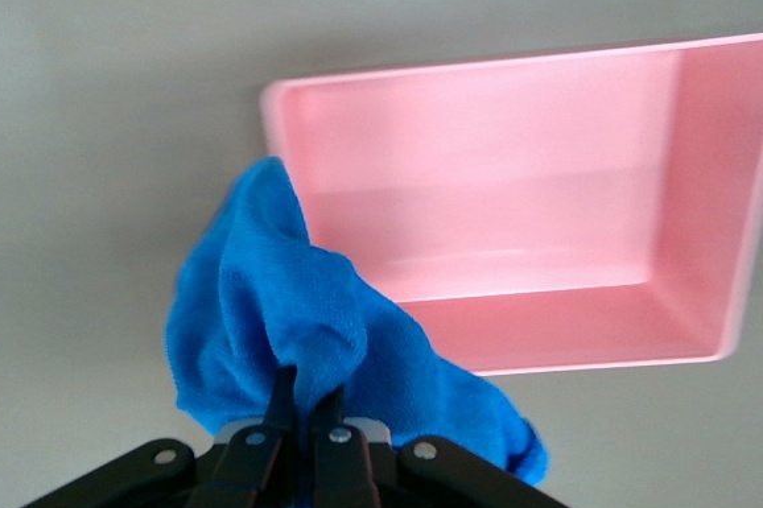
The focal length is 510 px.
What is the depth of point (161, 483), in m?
0.102
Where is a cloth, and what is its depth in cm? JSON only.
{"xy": [265, 302], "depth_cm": 15.2}
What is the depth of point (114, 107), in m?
0.429
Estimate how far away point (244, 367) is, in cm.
15.5
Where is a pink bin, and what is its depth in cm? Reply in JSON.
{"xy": [556, 207], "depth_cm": 44.6}
